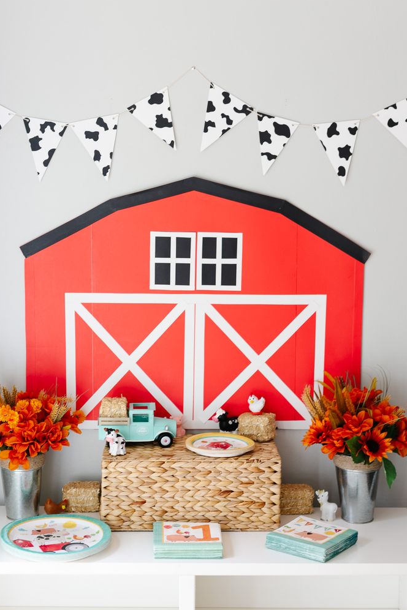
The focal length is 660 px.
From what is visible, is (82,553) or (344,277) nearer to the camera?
(82,553)

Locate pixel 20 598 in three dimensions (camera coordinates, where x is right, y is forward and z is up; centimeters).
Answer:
(-55, 200, -88)

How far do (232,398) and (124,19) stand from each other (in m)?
1.15

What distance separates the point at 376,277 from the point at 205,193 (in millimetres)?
570

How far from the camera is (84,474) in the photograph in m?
2.02

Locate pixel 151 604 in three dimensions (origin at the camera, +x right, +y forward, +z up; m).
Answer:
(-0.16, 2.00, -0.90)

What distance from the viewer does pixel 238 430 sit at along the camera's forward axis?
1.95 m

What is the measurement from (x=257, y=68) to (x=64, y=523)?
1396mm

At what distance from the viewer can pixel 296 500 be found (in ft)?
6.23

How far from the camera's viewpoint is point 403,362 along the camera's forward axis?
201cm

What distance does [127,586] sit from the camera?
199cm

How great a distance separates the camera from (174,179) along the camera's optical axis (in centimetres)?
194

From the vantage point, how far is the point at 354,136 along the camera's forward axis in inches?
76.0

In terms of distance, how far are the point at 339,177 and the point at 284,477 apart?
3.01 ft

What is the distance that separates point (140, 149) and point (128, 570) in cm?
115

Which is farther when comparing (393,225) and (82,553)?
(393,225)

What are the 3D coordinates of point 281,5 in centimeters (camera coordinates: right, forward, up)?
(22, 189, 86)

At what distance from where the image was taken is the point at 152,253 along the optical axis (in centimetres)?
195

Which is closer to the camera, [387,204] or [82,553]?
[82,553]

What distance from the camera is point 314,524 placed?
181 cm

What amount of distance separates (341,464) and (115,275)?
844mm
